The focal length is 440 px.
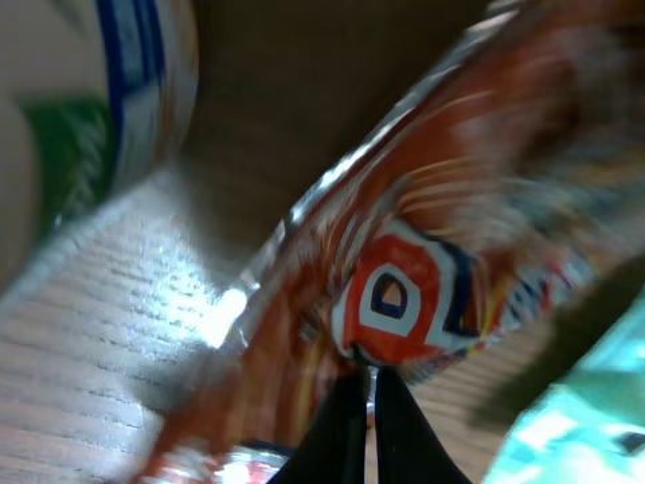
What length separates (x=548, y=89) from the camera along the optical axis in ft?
0.263

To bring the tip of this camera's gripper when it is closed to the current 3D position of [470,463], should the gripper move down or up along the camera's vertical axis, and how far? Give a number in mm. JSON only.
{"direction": "down", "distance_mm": 30}

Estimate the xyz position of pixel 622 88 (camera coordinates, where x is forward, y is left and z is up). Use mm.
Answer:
(81, -60, 31)

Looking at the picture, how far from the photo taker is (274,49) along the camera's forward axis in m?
0.079

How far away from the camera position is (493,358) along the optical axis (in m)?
0.107

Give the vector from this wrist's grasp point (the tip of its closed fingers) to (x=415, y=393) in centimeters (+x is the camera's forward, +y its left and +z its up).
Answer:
(1.6, -1.6, -0.5)

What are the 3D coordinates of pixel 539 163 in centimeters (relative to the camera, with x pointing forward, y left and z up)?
(8.6, -4.5, 1.6)

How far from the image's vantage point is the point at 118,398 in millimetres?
109

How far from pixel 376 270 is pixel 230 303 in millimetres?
33

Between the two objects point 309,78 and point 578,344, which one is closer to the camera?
point 309,78

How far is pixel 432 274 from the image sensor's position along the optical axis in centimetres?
9.2

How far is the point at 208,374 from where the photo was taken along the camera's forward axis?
0.106m

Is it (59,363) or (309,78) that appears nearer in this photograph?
(309,78)

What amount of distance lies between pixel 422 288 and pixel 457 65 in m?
0.045

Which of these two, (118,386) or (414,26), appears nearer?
(414,26)

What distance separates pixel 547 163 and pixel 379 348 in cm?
5.3

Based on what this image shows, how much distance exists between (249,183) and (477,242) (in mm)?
49

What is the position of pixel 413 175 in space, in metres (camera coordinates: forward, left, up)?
(0.086, -0.018, 0.013)

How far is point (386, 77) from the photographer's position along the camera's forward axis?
0.265 feet

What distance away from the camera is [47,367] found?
10.5 centimetres

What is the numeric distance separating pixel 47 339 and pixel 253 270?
48mm

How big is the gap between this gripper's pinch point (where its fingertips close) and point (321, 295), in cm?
2.4

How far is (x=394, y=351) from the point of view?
0.310 ft

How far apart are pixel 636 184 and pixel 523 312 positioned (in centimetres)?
3.8

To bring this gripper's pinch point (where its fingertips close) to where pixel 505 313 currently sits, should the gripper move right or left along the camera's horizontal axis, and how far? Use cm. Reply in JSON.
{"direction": "right", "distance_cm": 3.4}
